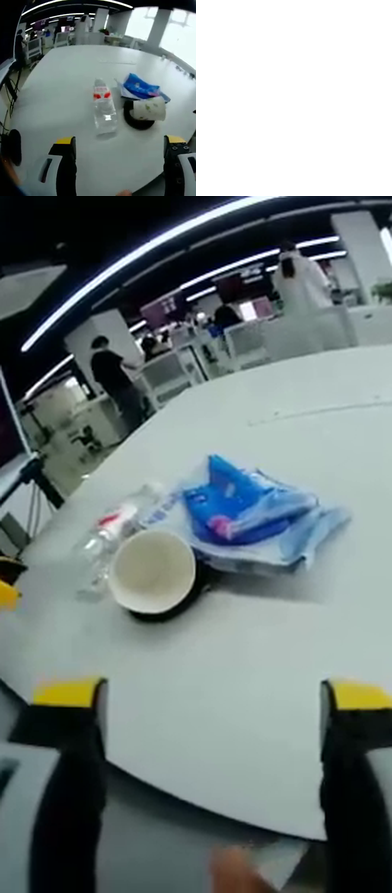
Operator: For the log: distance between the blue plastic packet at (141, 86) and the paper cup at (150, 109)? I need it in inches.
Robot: They're about 5.6 in apart.
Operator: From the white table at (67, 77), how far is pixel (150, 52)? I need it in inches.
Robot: Somewhere around 125.2 in.
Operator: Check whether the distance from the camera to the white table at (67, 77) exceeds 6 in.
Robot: Yes
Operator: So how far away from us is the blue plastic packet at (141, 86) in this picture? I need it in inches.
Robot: Its depth is about 11.7 in.
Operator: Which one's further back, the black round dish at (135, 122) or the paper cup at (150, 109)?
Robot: The black round dish sits farther back.
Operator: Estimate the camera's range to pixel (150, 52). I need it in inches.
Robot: Pixel (150, 52) sits about 92.6 in away.
